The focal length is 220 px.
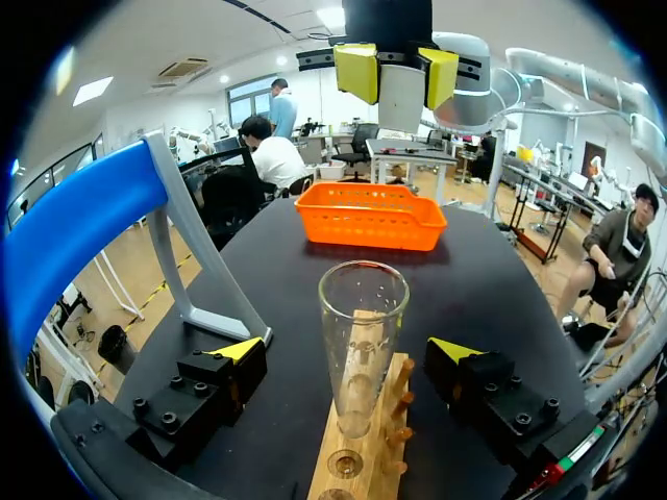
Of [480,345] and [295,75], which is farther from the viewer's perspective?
[295,75]

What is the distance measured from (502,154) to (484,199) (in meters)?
1.513

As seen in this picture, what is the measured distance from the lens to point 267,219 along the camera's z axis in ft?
1.873

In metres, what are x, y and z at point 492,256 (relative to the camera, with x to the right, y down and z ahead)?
(0.325, -0.008, 0.408)

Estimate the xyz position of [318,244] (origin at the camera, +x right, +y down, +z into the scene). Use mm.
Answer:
(-53, -33, 456)

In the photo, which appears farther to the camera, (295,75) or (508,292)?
(295,75)

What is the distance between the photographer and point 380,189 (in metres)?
0.500

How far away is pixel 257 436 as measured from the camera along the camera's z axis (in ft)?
0.532

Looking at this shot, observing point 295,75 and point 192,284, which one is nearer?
point 192,284

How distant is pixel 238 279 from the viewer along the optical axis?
0.368 m

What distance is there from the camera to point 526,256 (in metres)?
1.668

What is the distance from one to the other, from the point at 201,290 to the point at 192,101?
18.993 feet

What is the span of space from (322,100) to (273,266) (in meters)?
5.183

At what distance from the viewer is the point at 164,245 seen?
202 millimetres

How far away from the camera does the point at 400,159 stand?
1.507 metres

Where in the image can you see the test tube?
(362, 314)

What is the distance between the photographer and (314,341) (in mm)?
270

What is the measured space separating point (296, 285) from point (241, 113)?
6.356 meters
